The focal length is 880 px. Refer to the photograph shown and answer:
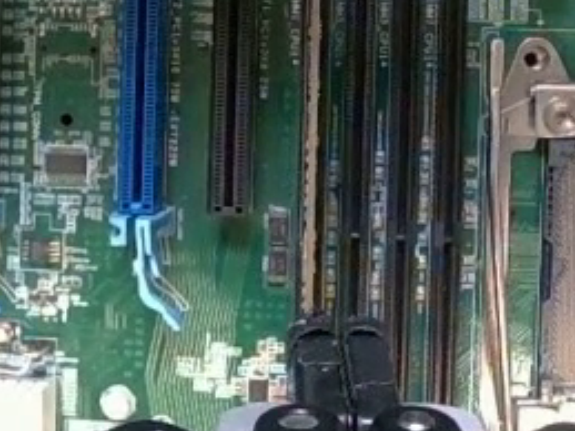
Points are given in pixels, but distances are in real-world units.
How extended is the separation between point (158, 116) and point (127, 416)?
0.071 metres

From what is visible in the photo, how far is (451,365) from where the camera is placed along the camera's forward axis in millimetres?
201

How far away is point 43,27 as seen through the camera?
0.655 feet

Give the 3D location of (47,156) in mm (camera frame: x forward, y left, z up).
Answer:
(203, 56, 14)

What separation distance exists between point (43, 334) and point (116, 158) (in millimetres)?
45

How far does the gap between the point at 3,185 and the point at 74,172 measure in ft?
0.057

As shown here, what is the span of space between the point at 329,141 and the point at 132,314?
6.1cm

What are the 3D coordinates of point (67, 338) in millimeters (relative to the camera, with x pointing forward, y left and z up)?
(208, 52, -28)

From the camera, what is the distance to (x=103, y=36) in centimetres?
19.9

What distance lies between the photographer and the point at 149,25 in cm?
19.1

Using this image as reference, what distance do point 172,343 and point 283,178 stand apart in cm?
4.6

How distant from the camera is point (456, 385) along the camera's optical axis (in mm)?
202

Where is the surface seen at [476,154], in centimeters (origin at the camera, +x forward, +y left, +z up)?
(19.6, -4.2, 1.4)

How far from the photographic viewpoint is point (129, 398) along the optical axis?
20.9cm

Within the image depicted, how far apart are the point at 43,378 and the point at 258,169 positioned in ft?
0.231

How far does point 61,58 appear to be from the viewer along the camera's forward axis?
20.0cm

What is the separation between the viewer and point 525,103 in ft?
0.635

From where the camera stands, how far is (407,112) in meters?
0.194
